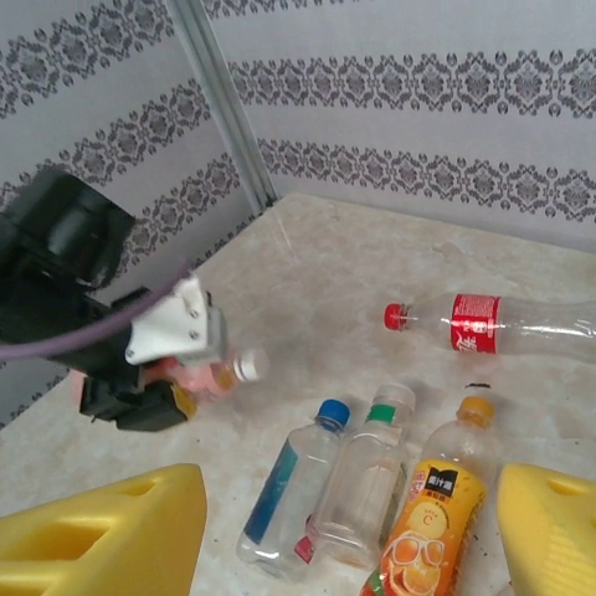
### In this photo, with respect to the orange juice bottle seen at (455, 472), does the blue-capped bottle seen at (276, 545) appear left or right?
left

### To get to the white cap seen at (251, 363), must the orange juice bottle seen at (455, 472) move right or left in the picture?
left

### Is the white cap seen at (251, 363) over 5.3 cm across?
Nope

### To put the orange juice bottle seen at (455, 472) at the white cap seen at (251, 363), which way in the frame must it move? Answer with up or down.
up

